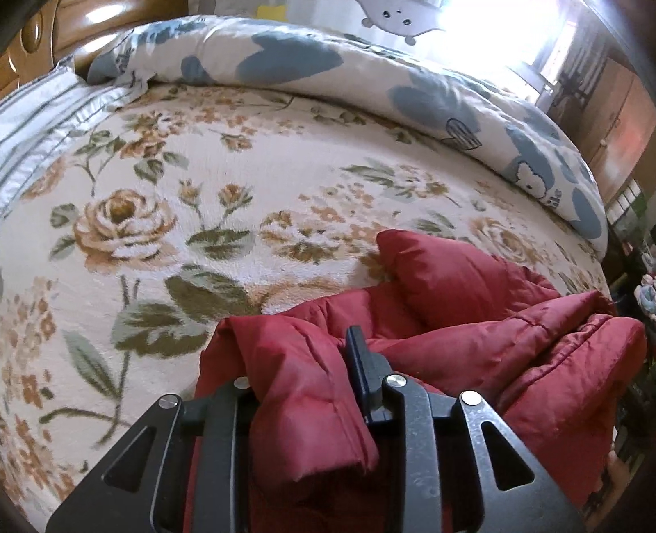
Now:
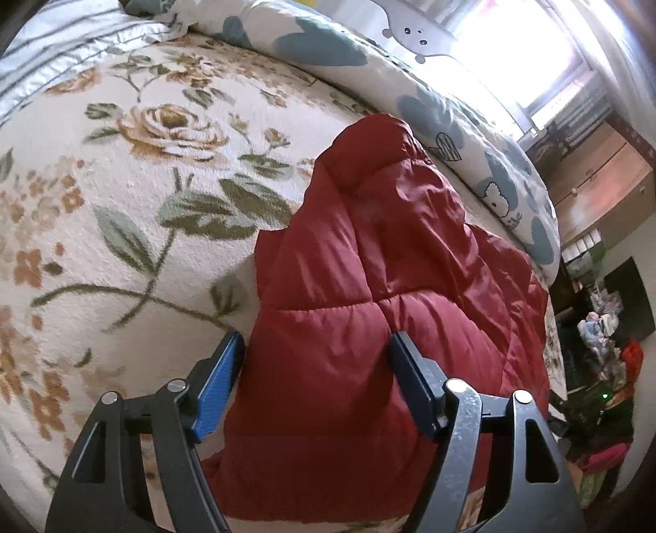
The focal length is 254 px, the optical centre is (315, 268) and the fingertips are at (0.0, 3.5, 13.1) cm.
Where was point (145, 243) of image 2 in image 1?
[106, 369]
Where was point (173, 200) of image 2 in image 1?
[122, 317]
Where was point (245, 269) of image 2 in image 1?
[198, 386]
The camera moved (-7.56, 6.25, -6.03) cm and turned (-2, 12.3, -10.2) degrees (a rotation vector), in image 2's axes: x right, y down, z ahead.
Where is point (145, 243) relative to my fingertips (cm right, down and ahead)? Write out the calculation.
Match in image 1: (106, 369)
Lens distortion: too large to triangulate
Depth ≈ 16.2 cm
Right of the camera ≈ -13.0 cm
Down from the camera ≈ -1.9 cm
Offset = (right, down, depth) - fingertips = (-13.0, -1.9, 16.2) - (0.0, 3.5, 13.1) = (-13.0, -5.4, 3.1) cm
Between the fingers? no
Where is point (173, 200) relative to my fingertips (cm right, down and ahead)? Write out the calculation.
Match in image 1: (122, 317)
Lens distortion: too large to triangulate
Depth ≈ 18.8 cm
Right of the camera ≈ -12.2 cm
Down from the camera ≈ -5.9 cm
Offset = (right, down, depth) - fingertips = (-12.2, -5.9, 18.8) - (0.0, 3.5, 13.1) = (-12.2, -9.4, 5.7) cm
Between the fingers? no
